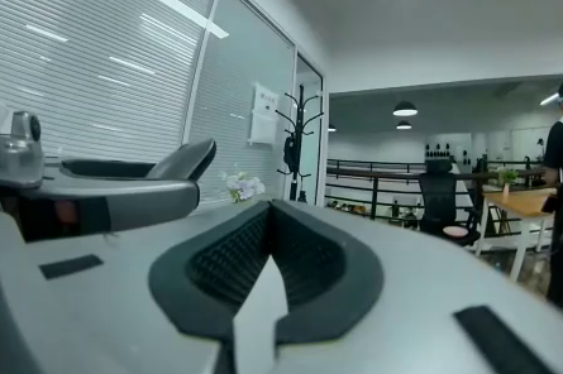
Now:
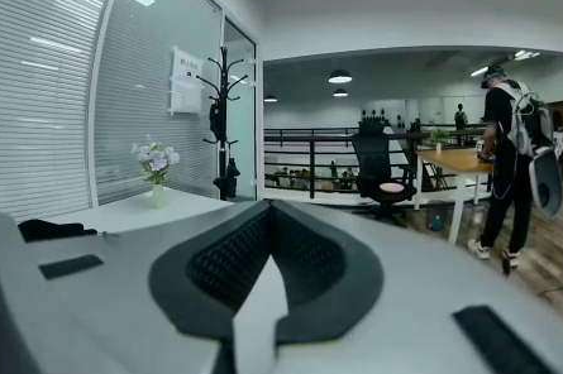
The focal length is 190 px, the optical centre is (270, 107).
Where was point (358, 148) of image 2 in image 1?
[424, 188]
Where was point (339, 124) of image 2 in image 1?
[401, 159]
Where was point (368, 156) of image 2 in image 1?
[434, 196]
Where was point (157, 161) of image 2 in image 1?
[245, 190]
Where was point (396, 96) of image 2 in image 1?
[462, 129]
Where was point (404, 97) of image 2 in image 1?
[470, 131]
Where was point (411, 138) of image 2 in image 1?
[478, 178]
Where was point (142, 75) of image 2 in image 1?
[229, 107]
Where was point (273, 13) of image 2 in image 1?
[340, 46]
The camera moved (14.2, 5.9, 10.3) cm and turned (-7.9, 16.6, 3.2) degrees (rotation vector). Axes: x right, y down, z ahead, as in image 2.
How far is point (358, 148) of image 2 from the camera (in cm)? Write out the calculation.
Match in image 1: (424, 188)
Lens distortion: too large to triangulate
Depth by eye ≈ 198.5 cm
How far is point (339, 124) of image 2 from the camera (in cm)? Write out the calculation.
Match in image 1: (401, 159)
Lens distortion: too large to triangulate
Depth by eye ≈ 473.3 cm
